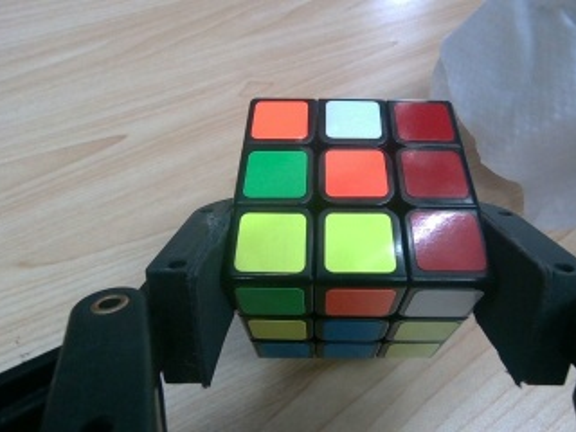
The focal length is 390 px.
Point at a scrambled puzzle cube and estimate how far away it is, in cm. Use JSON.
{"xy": [355, 272], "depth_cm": 7.2}
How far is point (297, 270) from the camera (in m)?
0.07
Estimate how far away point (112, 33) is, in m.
0.24
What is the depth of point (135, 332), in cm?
5.6
